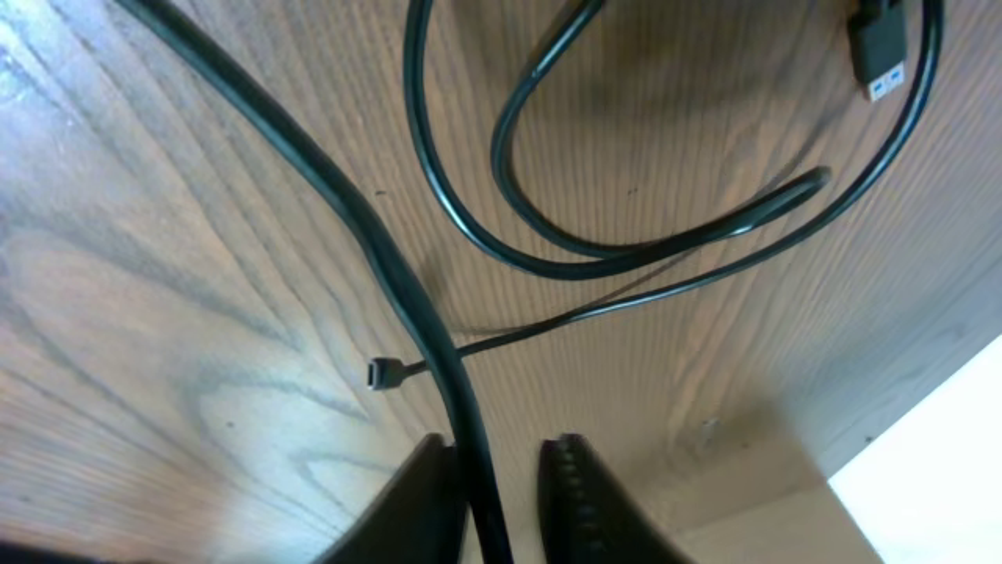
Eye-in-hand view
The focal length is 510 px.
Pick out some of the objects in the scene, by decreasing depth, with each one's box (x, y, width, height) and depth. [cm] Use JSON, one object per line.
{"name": "thick black cable", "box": [402, 0, 542, 378], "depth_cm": 16.9}
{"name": "black USB cable", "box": [369, 0, 575, 389], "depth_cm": 15.9}

